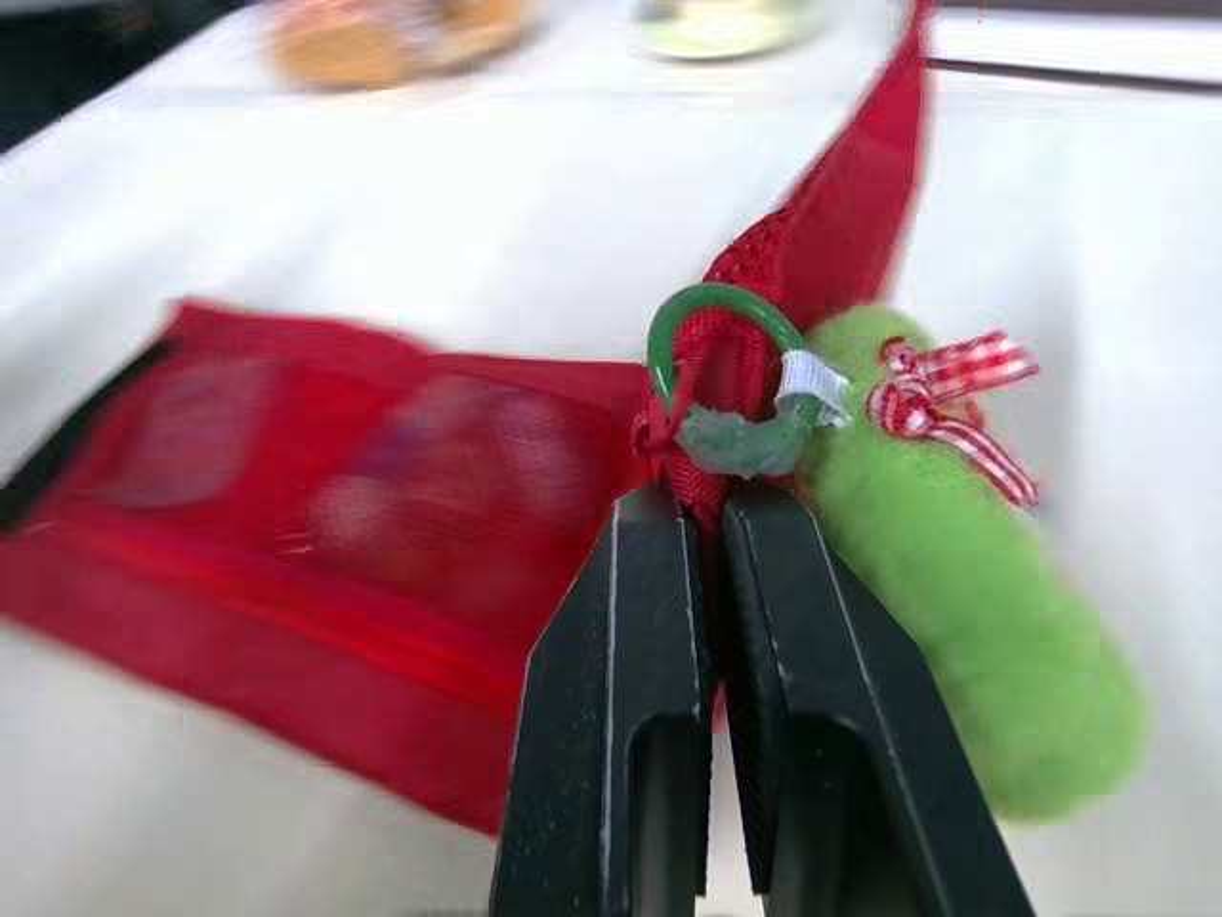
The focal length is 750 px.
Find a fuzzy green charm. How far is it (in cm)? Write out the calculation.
Location: (1037, 686)
Edge pixels: (814, 333), (1095, 795)
Apparent span = sqrt((1095 - 814)**2 + (795 - 333)**2) = 541 px
Real span ~ 6.7 cm
Depth = focal length * real span / apparent span = 750 * 6.7 / 541 = 9.3 cm
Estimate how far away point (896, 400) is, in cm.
10.0
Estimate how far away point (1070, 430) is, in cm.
25.5
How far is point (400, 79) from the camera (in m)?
0.561
